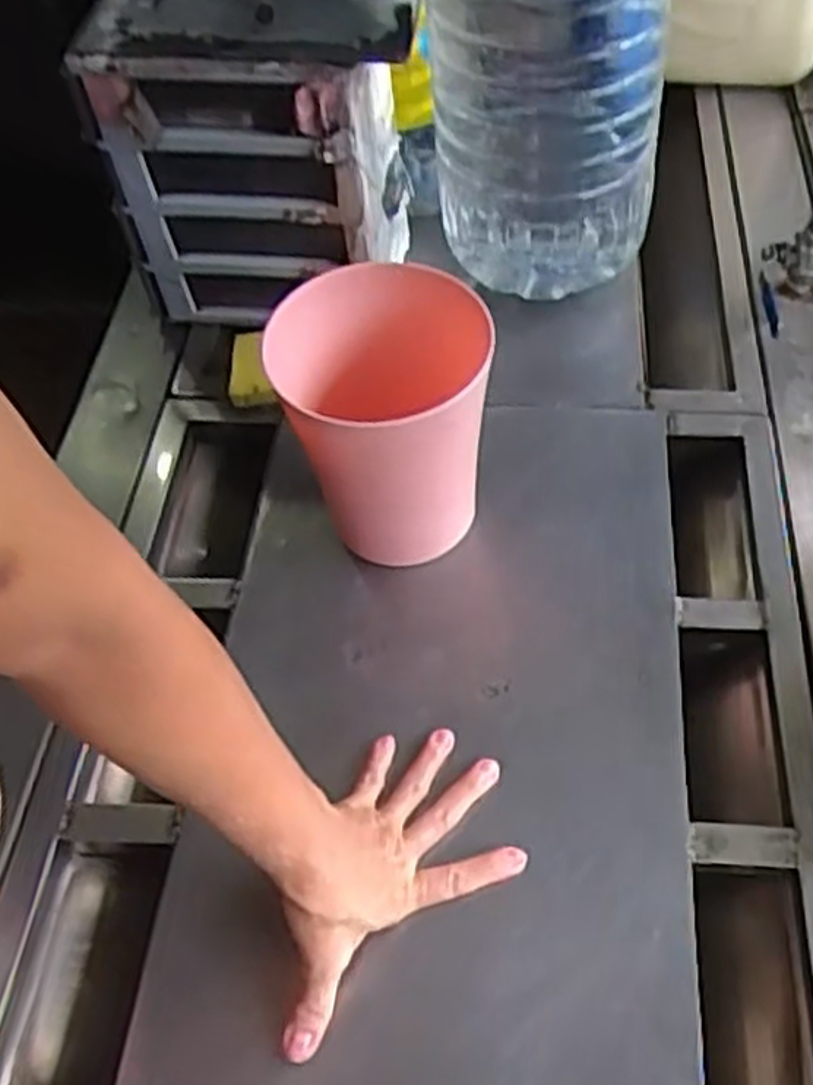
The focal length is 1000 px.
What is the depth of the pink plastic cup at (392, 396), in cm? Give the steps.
Opposite edges: (382, 264), (382, 567)
Real size: about 21.7 cm
Size in pixels = 567 - 264 = 303 px
Distance = focal length * real size / size in pixels = 1000 * 21.7 / 303 = 71.6 cm
